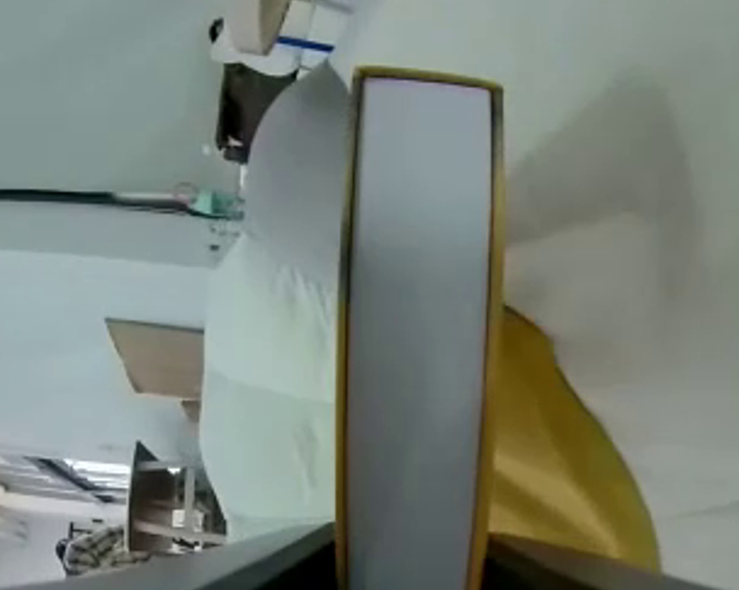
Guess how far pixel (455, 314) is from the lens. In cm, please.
7.5 centimetres

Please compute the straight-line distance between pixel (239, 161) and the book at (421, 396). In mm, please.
1136 millimetres

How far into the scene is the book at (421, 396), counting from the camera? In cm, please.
7.5 centimetres

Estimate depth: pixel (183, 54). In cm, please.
93.1 centimetres

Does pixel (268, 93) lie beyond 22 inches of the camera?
Yes

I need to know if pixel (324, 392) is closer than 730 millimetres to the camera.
Yes

